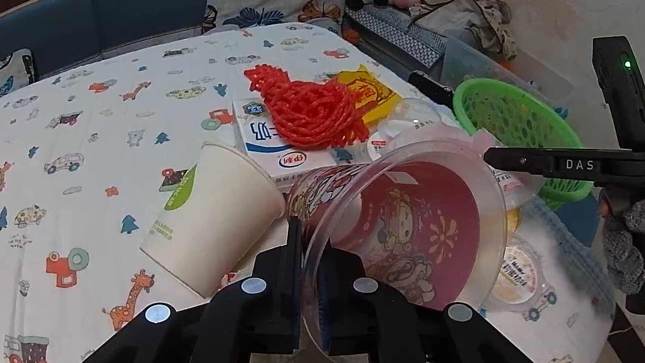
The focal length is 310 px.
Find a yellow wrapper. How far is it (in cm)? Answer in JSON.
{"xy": [377, 99], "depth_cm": 34.0}
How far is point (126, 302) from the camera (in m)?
0.17
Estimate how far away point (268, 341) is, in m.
0.06
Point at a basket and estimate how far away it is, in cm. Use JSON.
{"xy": [494, 106], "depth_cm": 48.3}
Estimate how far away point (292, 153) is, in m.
0.23
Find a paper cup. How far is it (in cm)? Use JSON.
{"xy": [225, 202], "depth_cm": 17.4}
